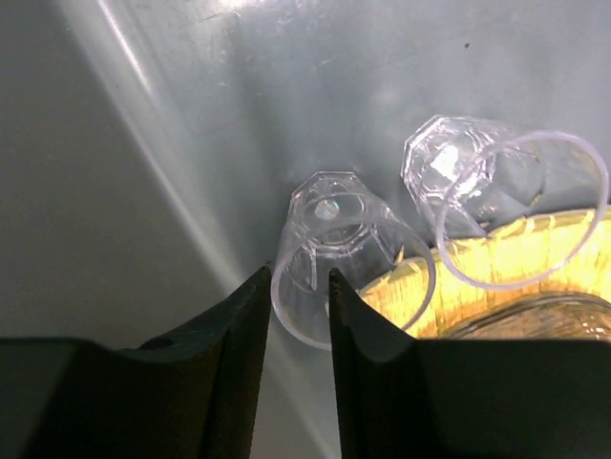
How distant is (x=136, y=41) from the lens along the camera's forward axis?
160 millimetres

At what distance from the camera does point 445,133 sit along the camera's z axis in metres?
0.190

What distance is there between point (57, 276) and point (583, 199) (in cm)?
30.8

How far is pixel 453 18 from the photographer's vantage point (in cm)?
16.6

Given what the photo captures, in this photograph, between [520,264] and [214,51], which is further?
[520,264]

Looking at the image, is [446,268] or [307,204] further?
[446,268]

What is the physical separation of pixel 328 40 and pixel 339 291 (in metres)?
0.115

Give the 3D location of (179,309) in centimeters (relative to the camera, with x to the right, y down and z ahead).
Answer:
(-8.4, 5.1, 23.3)

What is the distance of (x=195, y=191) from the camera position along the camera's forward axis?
0.640 feet

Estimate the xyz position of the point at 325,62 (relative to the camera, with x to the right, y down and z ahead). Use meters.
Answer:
(0.005, -0.075, 0.170)

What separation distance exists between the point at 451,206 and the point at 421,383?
0.624ft

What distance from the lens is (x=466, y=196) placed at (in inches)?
8.13

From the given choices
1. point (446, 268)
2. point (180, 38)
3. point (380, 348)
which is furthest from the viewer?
point (446, 268)

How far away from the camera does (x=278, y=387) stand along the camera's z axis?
10.79 inches

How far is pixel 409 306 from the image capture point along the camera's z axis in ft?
0.726

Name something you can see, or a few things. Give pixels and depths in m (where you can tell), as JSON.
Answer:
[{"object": "tan bamboo mat", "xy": [544, 254], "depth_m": 0.221}, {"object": "see-through plate", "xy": [535, 316]}, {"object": "small clear cup", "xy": [348, 239]}, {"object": "bin floor", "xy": [239, 96], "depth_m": 0.174}]

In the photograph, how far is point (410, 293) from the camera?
217 millimetres

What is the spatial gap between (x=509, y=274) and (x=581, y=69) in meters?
0.114
